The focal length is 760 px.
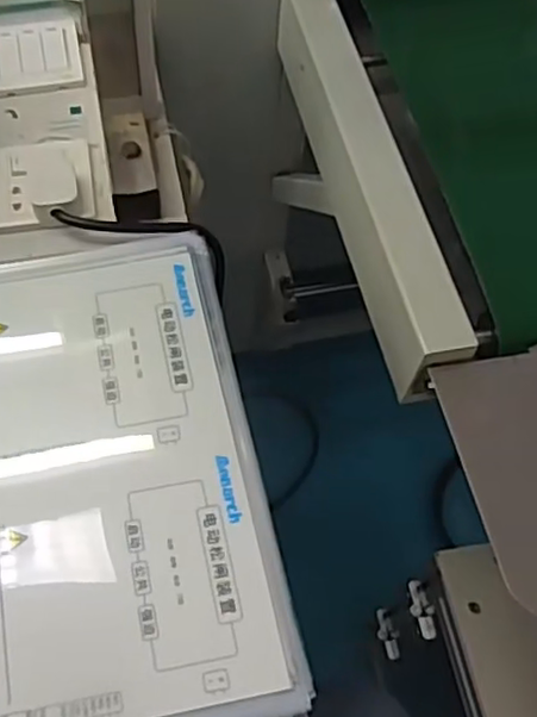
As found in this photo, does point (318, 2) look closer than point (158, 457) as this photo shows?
No

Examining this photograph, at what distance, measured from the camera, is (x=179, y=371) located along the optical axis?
1.485 feet

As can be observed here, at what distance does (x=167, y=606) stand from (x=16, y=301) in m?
0.214

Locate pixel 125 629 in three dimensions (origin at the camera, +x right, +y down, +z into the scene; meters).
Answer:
(-0.074, 0.139, 0.377)

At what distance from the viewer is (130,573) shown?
0.390m

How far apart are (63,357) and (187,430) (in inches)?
3.48

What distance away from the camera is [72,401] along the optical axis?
0.435 m

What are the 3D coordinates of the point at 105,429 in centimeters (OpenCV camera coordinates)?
(-9.6, 4.2, 43.1)

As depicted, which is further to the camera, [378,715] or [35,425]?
[378,715]

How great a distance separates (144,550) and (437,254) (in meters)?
0.307

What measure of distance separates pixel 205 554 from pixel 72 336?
157mm

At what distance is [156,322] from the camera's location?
0.466 meters

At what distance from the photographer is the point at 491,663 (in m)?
0.752

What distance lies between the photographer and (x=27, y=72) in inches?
27.19

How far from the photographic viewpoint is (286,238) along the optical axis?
109.0 centimetres

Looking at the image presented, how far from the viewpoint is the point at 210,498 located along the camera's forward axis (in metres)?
0.413

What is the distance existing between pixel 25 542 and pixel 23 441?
6.0 centimetres

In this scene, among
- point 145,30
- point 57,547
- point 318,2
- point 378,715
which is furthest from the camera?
point 318,2

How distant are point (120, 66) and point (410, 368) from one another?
0.336 metres

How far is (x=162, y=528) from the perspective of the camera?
1.324ft

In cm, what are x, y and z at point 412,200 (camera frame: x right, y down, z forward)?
(10.6, -11.8, 58.8)

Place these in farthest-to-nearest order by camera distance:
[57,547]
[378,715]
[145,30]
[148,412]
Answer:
1. [145,30]
2. [378,715]
3. [148,412]
4. [57,547]
